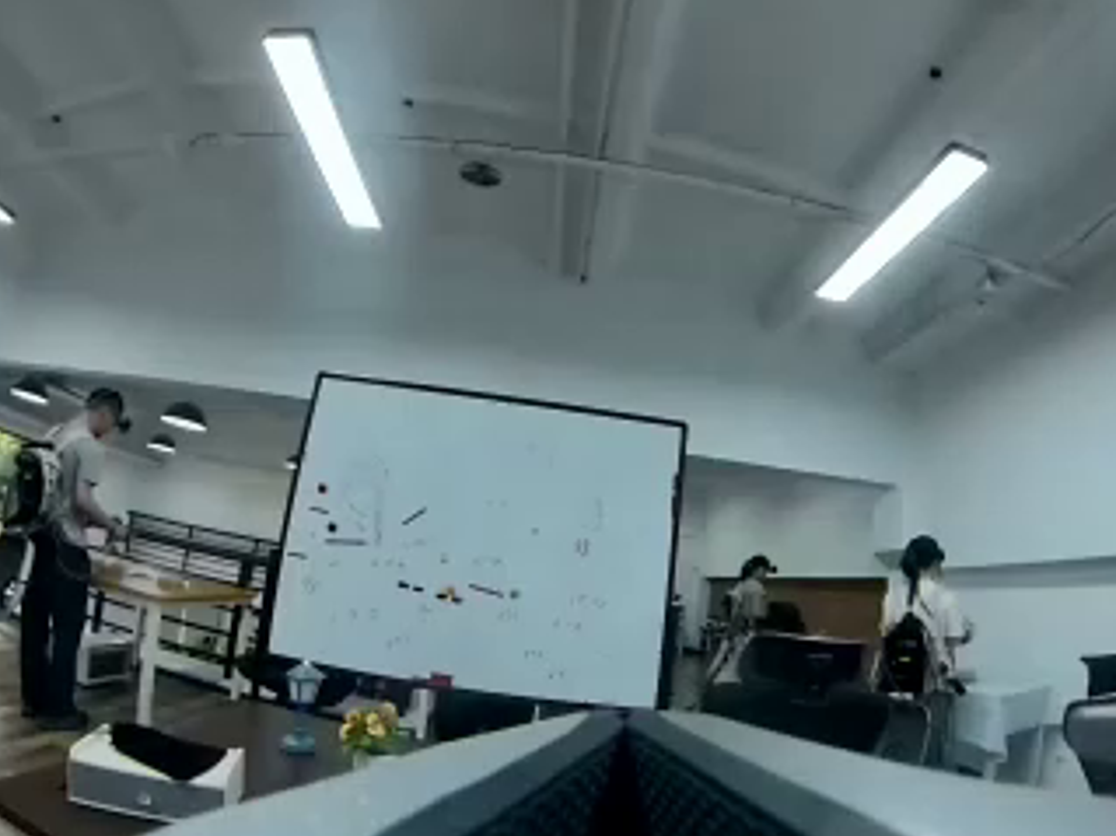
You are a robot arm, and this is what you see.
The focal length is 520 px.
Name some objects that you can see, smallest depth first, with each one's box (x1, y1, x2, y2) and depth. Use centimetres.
1. black office chair: [703, 686, 892, 756]; 120.5 cm
2. black office chair: [738, 633, 864, 696]; 121.3 cm
3. whiteboard: [269, 374, 686, 707]; 150.5 cm
4. black office chair: [430, 689, 535, 742]; 184.4 cm
5. black backpack: [878, 612, 934, 700]; 203.1 cm
6. wooden table: [91, 556, 259, 724]; 214.9 cm

